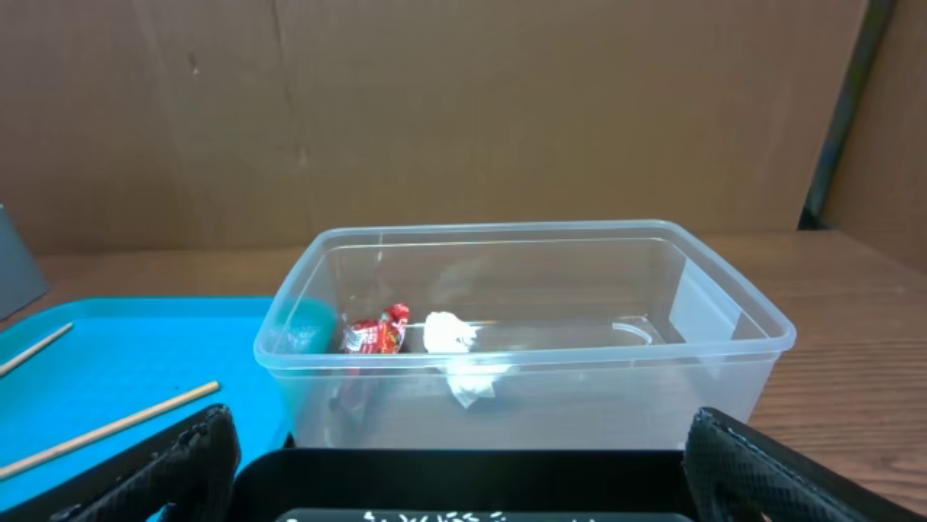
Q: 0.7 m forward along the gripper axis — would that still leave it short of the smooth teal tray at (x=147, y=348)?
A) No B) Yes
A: A
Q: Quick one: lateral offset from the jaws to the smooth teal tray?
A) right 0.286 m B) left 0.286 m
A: B
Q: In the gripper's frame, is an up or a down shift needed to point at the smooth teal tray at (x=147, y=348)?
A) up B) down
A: B
